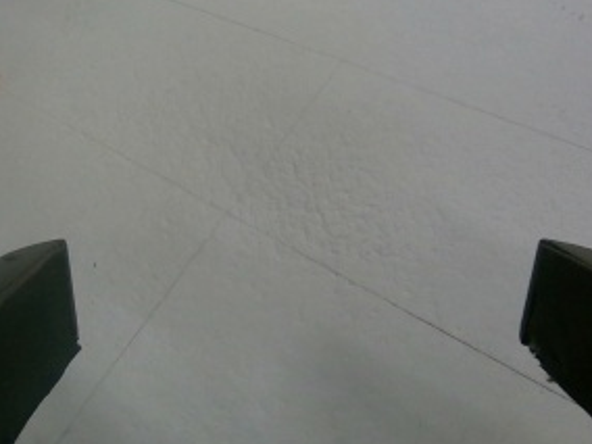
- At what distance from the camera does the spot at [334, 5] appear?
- 9.2 inches
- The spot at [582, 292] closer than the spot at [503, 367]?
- Yes
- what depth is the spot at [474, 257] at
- 6.6 inches
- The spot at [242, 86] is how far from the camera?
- 8.3 inches
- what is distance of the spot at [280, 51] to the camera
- 8.6 inches
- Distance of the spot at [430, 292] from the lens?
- 6.4 inches
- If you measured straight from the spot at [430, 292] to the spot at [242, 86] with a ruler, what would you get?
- 4.8 inches
